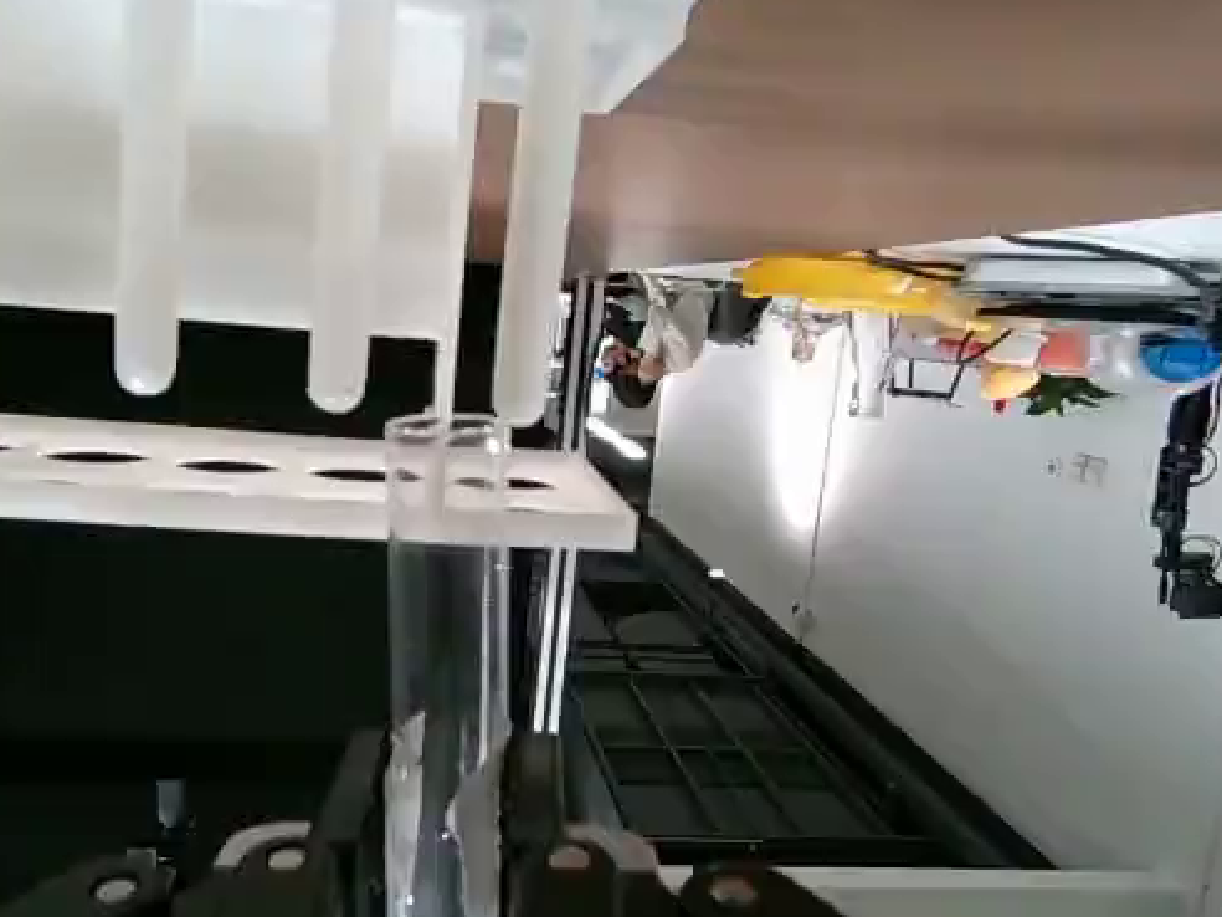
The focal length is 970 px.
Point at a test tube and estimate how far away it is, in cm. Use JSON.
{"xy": [445, 463], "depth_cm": 13.6}
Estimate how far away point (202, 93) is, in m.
0.17
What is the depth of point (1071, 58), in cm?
18.3
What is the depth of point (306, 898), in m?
0.10
